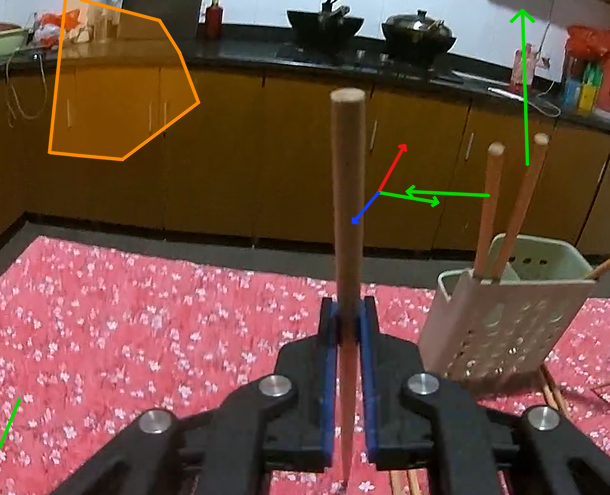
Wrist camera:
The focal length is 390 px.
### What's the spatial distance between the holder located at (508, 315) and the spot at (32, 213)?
A string stretched from the holder located at (508, 315) to the spot at (32, 213) would measure 1.92 m.

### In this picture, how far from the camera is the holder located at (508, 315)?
The photo places the holder located at (508, 315) at a depth of 0.27 m.

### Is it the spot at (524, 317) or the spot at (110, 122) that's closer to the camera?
Comparing the spot at (524, 317) with the spot at (110, 122), the nearer to the camera is the spot at (524, 317).

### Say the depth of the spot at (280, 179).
The spot at (280, 179) lies at roughly 1.43 m from the camera.

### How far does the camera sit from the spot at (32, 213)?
The depth of the spot at (32, 213) is 1.51 m.

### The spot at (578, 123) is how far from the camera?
In this image, the depth of the spot at (578, 123) is roughly 1.27 m.

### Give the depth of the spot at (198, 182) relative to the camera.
The camera is separated from the spot at (198, 182) by 1.43 m.

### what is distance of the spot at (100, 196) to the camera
The depth of the spot at (100, 196) is 1.46 m.

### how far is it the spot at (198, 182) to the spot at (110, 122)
Measured point to point, the spot at (198, 182) and the spot at (110, 122) are 0.42 m apart.

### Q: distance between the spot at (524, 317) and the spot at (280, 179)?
From the spot at (524, 317) to the spot at (280, 179) it is 1.23 m.

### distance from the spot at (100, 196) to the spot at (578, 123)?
The spot at (100, 196) and the spot at (578, 123) sit about 2.02 m from each other.

